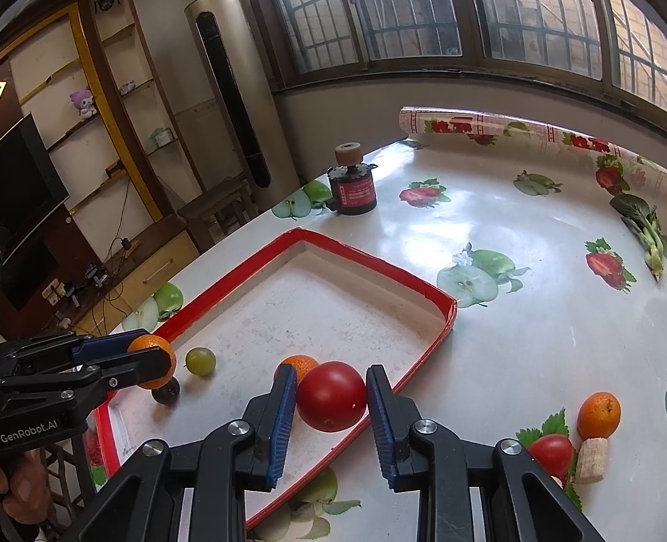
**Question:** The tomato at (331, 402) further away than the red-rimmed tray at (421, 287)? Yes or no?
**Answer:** No.

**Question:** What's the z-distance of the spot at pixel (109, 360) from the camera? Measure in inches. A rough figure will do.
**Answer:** 4 inches.

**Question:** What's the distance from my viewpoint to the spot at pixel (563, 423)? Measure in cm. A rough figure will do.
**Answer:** 13 centimetres.

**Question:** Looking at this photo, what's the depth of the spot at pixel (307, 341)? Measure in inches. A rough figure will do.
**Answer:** 9 inches.

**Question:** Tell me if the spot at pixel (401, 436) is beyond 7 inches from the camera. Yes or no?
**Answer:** No.

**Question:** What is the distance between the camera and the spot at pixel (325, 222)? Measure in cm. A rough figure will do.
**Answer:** 39 centimetres.

